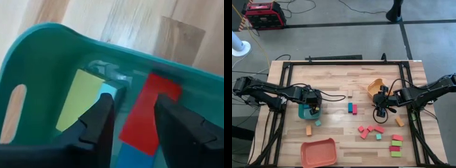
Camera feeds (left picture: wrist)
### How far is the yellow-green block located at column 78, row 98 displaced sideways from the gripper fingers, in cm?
4.3 to the left

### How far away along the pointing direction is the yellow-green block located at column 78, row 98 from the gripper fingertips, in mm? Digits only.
66

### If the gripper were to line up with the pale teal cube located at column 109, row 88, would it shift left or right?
left

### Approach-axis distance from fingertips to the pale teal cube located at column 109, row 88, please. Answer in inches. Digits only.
2.2

